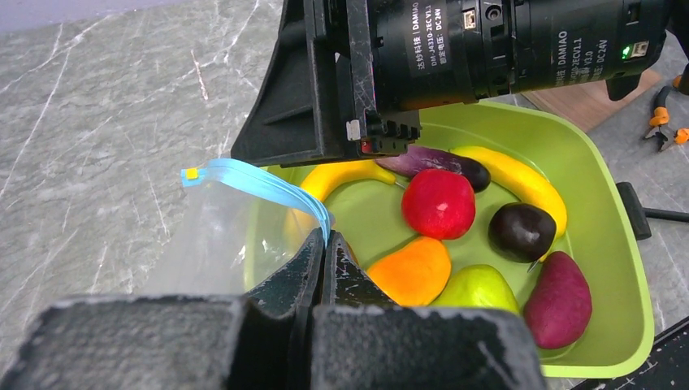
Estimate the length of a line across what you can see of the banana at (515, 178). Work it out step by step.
Physical size ≈ 13.4 cm
Edge pixels: (474, 145), (566, 221)
Apparent size = √((566 - 474)² + (221 - 145)²) = 119 px
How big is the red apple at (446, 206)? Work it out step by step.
Physical size ≈ 7.3 cm
Edge pixels: (404, 194), (474, 214)
Apparent size = √((474 - 404)² + (214 - 194)²) = 73 px
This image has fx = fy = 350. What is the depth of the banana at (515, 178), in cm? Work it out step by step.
Distance = focal length × physical size / apparent size = 350 × 13.4 / 119 = 39.4 cm
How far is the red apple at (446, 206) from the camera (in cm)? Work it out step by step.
Distance = focal length × physical size / apparent size = 350 × 7.3 / 73 = 35.0 cm
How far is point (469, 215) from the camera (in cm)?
34.8
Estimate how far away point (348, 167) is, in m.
0.399
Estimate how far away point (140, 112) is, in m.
0.453
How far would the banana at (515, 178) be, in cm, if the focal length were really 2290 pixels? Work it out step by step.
Distance = focal length × physical size / apparent size = 2290 × 13.4 / 119 = 257.9 cm
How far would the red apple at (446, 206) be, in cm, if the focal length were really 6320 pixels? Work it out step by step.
Distance = focal length × physical size / apparent size = 6320 × 7.3 / 73 = 632.0 cm
